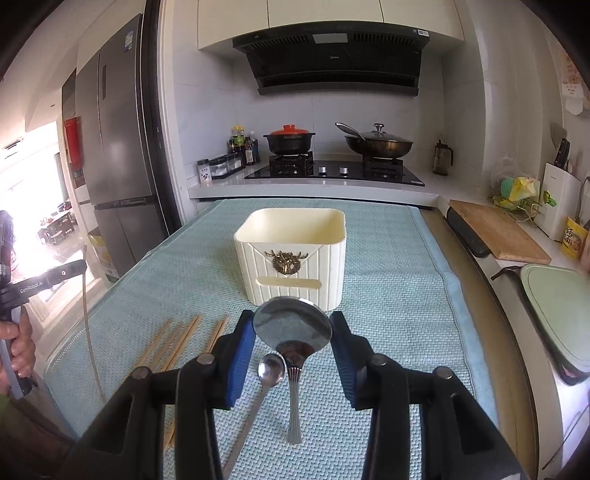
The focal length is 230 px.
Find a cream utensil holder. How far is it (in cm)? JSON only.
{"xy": [295, 254], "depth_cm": 30.0}
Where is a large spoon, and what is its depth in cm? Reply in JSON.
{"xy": [292, 325], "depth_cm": 10.7}
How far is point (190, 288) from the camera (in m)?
0.42
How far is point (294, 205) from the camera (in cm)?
75.7
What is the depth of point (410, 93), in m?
0.83
